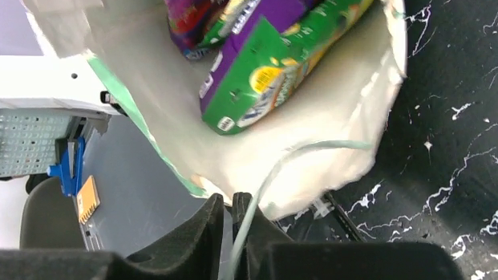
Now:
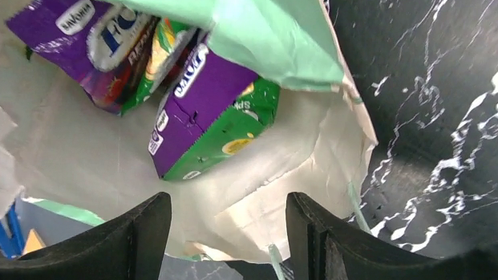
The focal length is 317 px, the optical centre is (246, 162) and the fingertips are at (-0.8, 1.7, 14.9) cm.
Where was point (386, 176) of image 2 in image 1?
[442, 205]
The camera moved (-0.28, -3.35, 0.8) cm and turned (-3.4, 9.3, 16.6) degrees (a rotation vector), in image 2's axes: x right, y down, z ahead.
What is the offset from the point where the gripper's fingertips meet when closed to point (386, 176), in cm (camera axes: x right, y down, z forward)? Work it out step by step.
Match in image 1: (442, 205)
Lens distortion: small
With the camera's turn undone = (442, 205) rotated by (3.4, -9.3, -16.6) degrees = (378, 138)
Shift in y = 138 - 176 = -38 px
Pixels from centre = 138 - 162 = -24 px
Depth = (focal length * move down - pixels from centre * move ahead) / shift = (317 * (-3.35) - (-24) * 0.8) / (-38) = (-1061.95 - (-19.2)) / (-38) = -1042.75 / (-38) = 27.4 cm
Right of the camera ≈ 12.3 cm
Down from the camera ≈ 1.2 cm
From the fingertips = (right, down, depth) - fingertips = (12.3, 1.2, 27.4) - (-0.8, 1.7, 14.9) = (13.1, -0.5, 12.5) cm
Would the fingertips close on that exact spot? no
